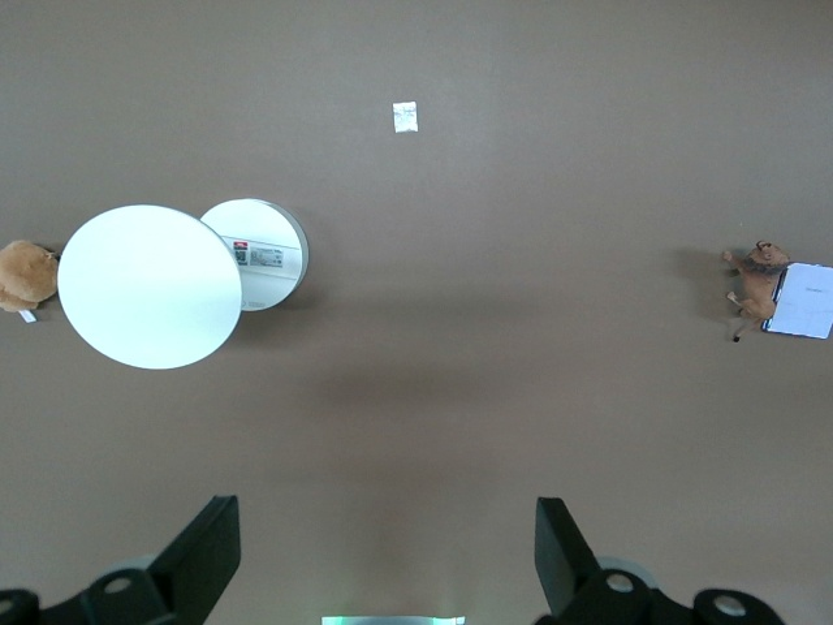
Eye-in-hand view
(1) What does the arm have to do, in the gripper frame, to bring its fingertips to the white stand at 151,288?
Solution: 0.179 meters to the left, 0.066 meters up, 0.195 meters forward
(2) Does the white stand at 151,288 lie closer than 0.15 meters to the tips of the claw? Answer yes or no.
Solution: no
